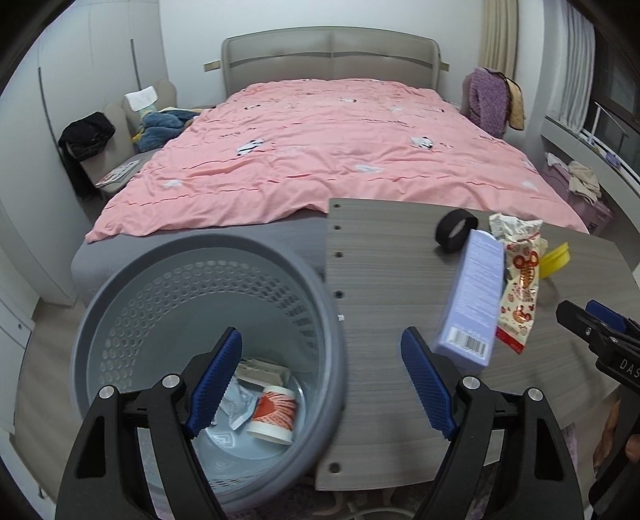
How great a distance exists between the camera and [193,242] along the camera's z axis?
240mm

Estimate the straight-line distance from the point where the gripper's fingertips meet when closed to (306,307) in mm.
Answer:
79

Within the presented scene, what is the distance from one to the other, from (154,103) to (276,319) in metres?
1.99

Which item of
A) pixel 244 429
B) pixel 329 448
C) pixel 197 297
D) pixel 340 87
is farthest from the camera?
pixel 340 87

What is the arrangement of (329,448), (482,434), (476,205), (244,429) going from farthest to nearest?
(476,205), (244,429), (329,448), (482,434)

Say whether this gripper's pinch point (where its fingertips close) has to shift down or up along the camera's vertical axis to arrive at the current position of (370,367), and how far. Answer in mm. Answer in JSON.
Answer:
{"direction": "down", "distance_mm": 36}

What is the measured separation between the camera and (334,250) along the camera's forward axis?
9.97 inches

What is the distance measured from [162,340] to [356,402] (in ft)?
0.86

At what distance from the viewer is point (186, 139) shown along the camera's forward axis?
0.86 m

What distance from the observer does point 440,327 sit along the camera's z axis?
18.6 cm

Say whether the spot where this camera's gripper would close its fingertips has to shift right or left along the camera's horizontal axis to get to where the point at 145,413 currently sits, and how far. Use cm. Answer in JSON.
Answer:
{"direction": "left", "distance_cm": 5.8}

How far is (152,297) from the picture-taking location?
0.25m

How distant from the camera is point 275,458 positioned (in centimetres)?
29.3

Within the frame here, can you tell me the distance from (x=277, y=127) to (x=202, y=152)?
294mm

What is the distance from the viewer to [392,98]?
1255mm

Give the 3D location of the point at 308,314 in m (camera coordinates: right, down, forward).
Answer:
(-0.011, 0.035, 0.207)

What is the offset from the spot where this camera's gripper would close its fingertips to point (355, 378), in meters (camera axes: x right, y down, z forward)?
(0.025, 0.043, 0.040)

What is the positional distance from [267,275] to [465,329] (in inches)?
7.59

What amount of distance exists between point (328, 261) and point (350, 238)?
1.65 inches

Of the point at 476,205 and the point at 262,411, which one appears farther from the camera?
the point at 476,205

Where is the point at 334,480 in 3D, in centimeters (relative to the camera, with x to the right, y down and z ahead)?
(0.9, 13.8, 12.1)

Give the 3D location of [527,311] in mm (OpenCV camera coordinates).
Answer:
(204, 37, 179)

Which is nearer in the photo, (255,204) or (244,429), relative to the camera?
(244,429)

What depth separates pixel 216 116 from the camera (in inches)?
41.36

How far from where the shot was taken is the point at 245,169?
59.7cm

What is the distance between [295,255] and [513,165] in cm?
97.3
